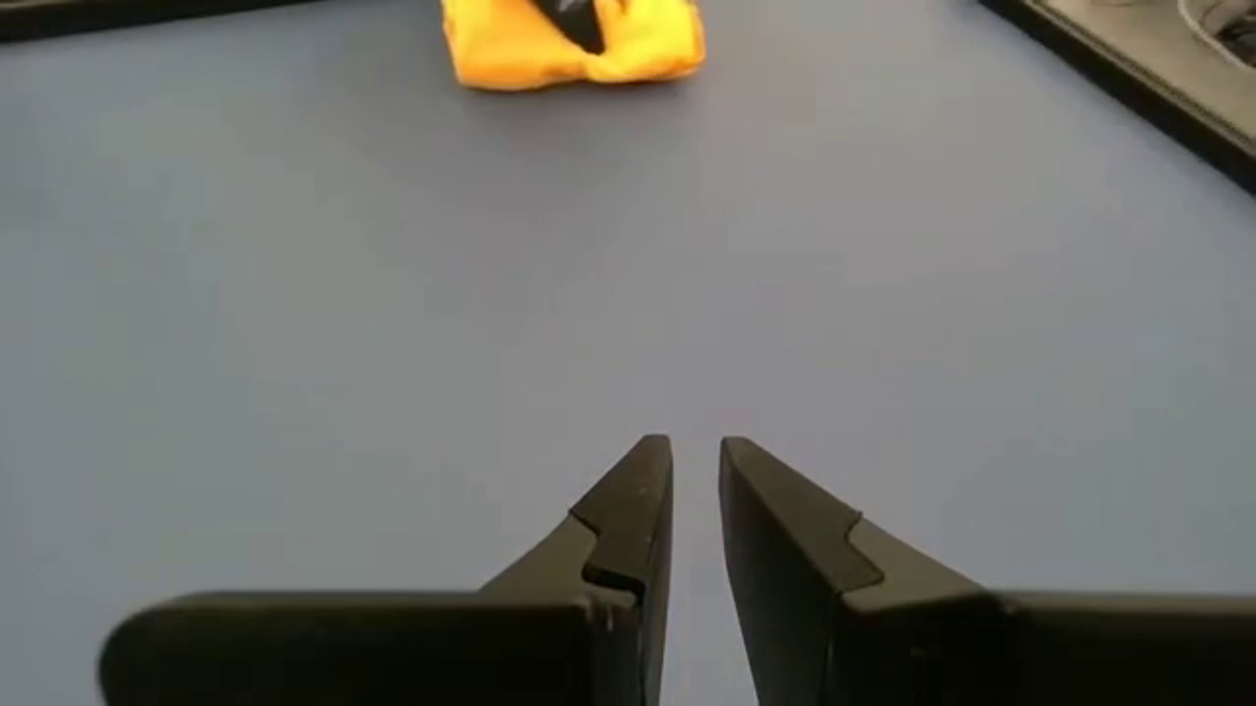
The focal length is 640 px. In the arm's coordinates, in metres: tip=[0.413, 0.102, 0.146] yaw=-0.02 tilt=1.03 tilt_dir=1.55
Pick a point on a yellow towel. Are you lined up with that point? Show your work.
Yellow towel: pixel (513, 51)
Where the gripper would land, going straight down: (654, 668)
Gap right in the image ≈ -0.085 m
Gap up in the image ≈ 0.343 m
Image right, in the arm's axes = (cos(yaw), sin(yaw)) = (cos(-0.02), sin(-0.02)) = (1.000, -0.020)
Image up, in the arm's axes = (-sin(yaw), cos(yaw)) = (0.020, 1.000)
Move = gap right · image right + gap up · image up = -0.085 · (1.000, -0.020) + 0.343 · (0.020, 1.000) = (-0.078, 0.345) m
Target = tip + move = (0.413, 0.102) + (-0.078, 0.345) = (0.335, 0.447) m
Length of the move = √((-0.078)² + 0.345²) = 0.354 m
Lined up (within 0.02 m)? 0.354 ≥ 0.02, so no
